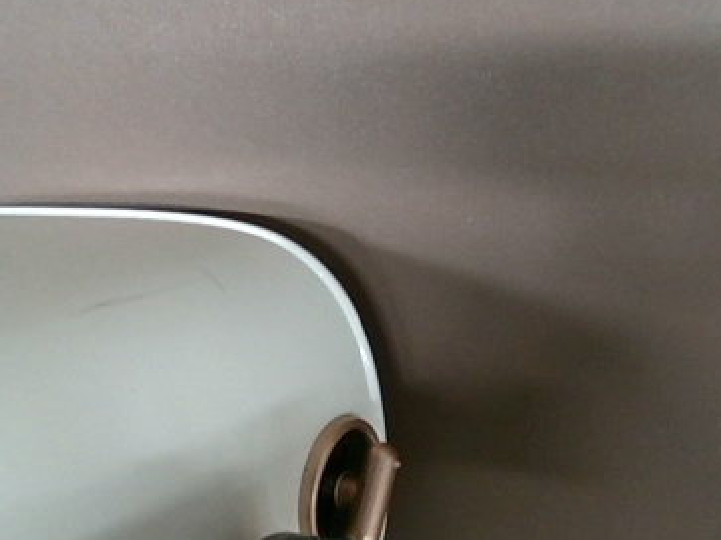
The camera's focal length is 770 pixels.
What's nearer the camera in this picture, the spot at column 243, row 372 or the spot at column 157, row 219? Tell me briefly.
That's the spot at column 243, row 372.
Guess how far the spot at column 437, row 189 is from the lens. Give it in mm. Tell me briefly.
About 217 mm.
what depth is the spot at column 298, row 475 at
Give it in mm. Tell me briefly.
About 190 mm from the camera.
Depth of the spot at column 495, row 326 from the viewer? Give it in mm. Tell me briefly.
About 218 mm from the camera.
Now find how far the spot at column 157, row 219 is from the spot at column 437, row 189. Give it in mm. Tell me briefly.
Looks like 89 mm.
